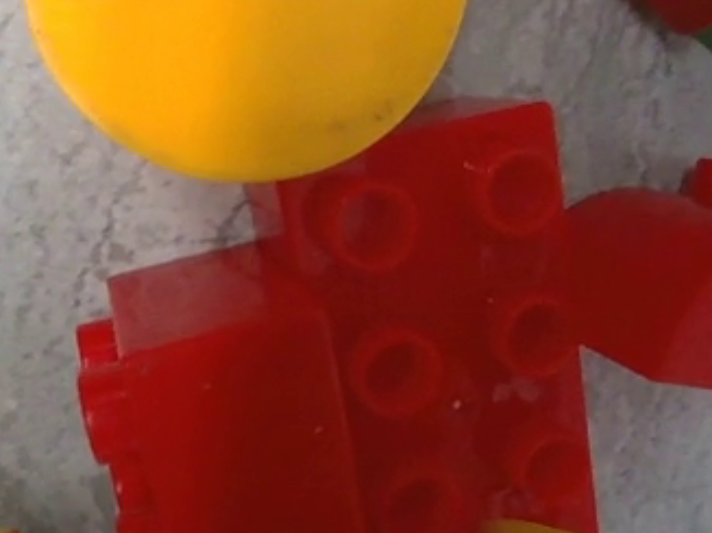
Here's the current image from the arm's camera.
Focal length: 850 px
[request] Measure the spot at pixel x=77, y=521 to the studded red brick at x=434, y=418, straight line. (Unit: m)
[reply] I'd say 0.048 metres.
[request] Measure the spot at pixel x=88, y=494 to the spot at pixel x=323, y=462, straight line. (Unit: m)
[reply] I'd say 0.041 metres.
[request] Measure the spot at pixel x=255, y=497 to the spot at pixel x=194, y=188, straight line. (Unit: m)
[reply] I'd say 0.039 metres.
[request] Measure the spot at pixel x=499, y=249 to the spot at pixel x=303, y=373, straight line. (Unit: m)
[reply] I'd say 0.027 metres.
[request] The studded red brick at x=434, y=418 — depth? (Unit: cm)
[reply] Roughly 9.5 centimetres from the viewpoint.
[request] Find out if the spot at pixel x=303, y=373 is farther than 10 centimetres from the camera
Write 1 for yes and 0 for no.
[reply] 0
